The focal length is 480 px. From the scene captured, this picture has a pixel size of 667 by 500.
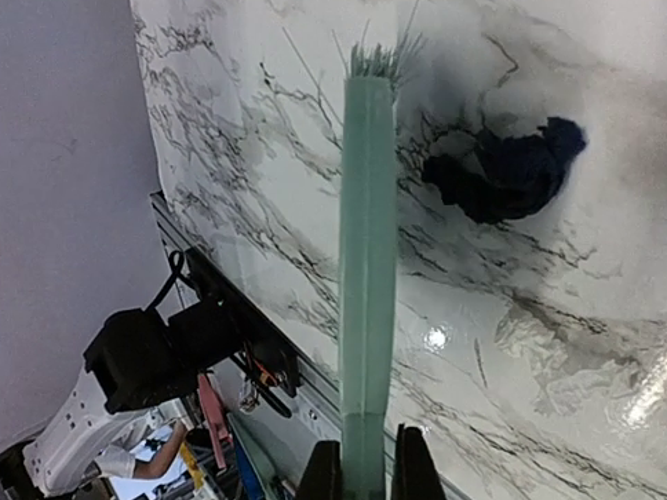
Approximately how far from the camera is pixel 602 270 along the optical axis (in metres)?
0.14

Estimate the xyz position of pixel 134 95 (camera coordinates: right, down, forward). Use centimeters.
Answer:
(-23.3, -17.6, 49.9)

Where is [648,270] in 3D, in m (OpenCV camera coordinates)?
(0.098, 0.008, 0.126)

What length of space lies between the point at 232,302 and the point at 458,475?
10.41 inches

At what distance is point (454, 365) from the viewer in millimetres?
227

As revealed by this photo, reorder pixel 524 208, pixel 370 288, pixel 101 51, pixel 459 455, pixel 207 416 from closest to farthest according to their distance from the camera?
pixel 370 288 < pixel 524 208 < pixel 459 455 < pixel 101 51 < pixel 207 416

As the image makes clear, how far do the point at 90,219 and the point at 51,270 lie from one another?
0.292 feet

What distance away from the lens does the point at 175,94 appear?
1.232ft

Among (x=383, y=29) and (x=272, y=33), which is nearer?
(x=383, y=29)

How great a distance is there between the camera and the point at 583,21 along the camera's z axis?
110mm

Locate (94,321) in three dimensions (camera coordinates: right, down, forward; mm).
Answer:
(-348, 108, 631)

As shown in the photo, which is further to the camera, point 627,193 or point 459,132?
point 459,132

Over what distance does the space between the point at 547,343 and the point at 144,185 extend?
53.3 cm

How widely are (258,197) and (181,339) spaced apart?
174mm

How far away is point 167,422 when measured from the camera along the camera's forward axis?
4.153 ft

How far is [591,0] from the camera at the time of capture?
0.344ft

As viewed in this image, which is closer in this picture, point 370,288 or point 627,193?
point 370,288

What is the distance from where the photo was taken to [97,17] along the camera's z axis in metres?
0.42

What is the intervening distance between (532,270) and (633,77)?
80 mm

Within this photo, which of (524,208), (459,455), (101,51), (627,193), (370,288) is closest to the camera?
(370,288)

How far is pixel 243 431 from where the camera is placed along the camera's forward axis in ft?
2.38

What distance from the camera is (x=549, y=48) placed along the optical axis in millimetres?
123

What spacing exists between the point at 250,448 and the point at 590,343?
65.8cm
